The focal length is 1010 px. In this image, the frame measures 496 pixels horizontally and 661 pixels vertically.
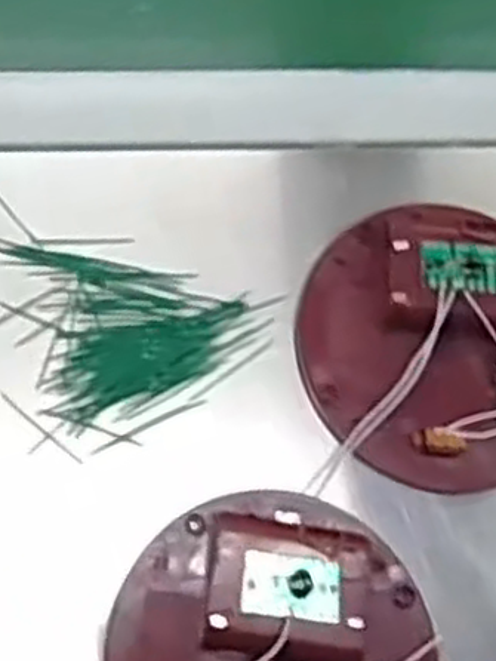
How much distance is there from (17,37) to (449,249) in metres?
0.309

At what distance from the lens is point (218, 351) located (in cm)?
43.0

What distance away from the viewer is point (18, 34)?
58.9 centimetres

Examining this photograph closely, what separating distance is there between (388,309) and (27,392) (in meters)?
0.154

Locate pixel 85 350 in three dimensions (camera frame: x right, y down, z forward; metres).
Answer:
(-0.068, 0.008, 0.421)

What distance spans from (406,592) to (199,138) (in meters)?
0.215

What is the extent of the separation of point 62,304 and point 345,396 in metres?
0.124

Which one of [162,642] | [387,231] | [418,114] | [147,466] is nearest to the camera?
[162,642]

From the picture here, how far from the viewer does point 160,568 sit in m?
0.398

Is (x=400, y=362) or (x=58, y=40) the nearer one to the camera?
(x=400, y=362)

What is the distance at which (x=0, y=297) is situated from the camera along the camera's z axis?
16.70 inches

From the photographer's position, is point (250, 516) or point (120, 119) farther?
point (120, 119)

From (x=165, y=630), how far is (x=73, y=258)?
15.5 centimetres

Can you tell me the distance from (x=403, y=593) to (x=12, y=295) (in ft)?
0.645

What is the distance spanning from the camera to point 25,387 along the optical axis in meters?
0.416

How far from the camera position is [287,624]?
0.378 meters

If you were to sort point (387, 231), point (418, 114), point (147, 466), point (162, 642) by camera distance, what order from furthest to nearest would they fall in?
point (147, 466) > point (418, 114) > point (387, 231) > point (162, 642)

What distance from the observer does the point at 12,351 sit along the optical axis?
0.420m

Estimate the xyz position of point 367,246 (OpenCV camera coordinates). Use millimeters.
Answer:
(51, -36, 437)

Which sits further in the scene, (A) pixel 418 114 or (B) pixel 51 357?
(A) pixel 418 114

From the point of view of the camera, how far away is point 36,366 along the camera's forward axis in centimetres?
41.9

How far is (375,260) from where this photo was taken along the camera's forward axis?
0.433 m

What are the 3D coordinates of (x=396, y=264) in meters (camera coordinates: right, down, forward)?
(0.062, -0.028, 0.430)
